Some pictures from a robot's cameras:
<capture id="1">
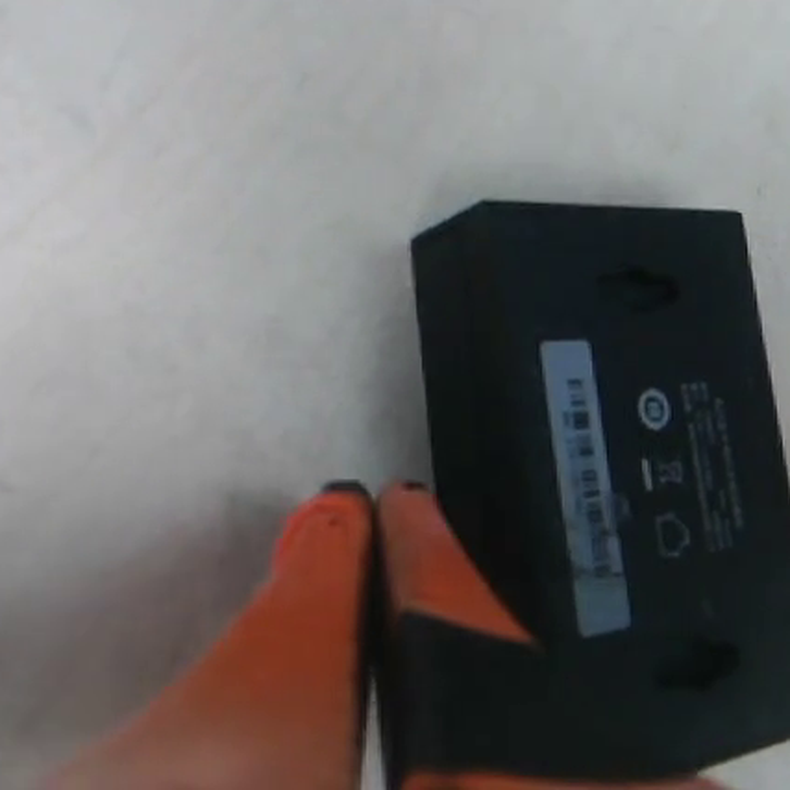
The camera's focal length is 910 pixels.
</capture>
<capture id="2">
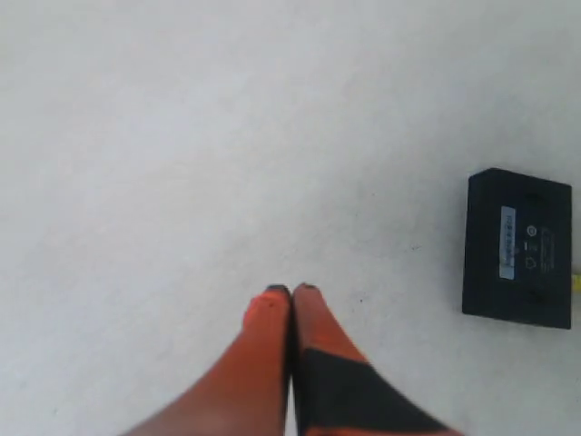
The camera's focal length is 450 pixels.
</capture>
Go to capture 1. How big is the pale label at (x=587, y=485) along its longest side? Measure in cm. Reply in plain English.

Approximately 3.7 cm.

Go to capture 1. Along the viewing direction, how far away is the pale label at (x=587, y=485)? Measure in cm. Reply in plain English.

Estimated at 11.9 cm.

